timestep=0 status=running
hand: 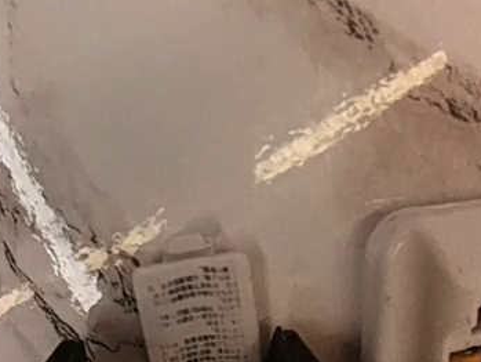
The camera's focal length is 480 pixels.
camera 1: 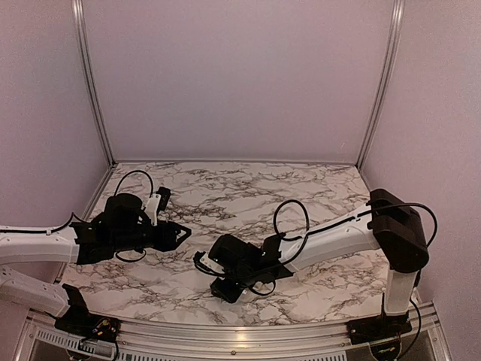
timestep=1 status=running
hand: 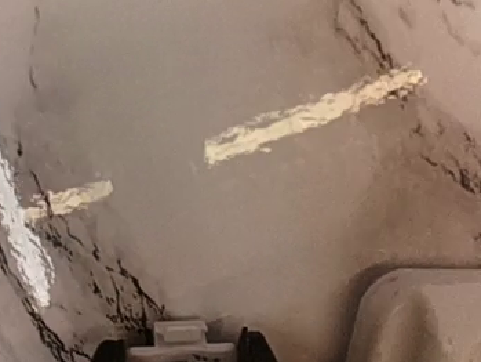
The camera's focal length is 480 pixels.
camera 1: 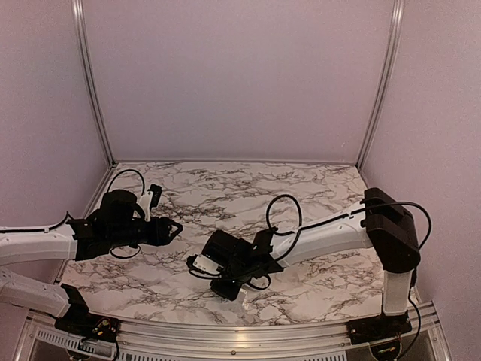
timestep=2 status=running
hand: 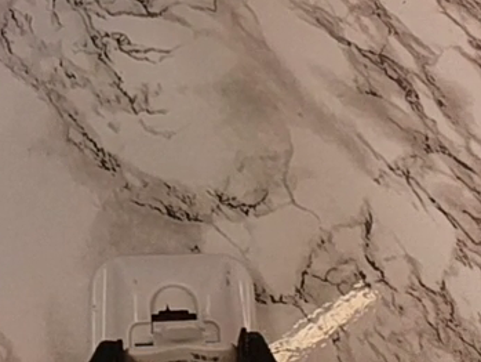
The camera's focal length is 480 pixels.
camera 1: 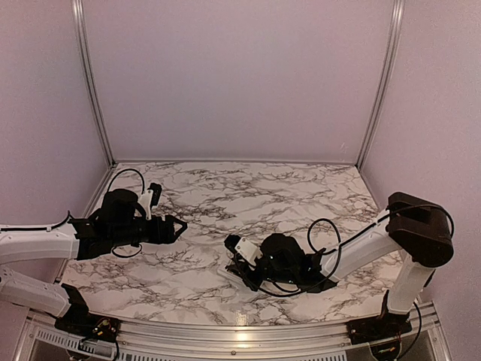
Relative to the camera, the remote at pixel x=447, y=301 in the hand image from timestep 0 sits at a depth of 3 inches.
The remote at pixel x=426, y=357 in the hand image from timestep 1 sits 4 inches from the camera.
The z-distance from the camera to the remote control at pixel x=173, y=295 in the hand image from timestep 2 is 5 inches.
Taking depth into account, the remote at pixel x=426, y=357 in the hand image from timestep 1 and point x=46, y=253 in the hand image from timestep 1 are 3 inches apart.
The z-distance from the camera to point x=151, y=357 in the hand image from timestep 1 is 4 inches.
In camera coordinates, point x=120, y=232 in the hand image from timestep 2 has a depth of 6 inches.
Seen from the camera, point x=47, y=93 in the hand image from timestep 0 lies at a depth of 4 inches.
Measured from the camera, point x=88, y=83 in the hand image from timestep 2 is 7 inches away.
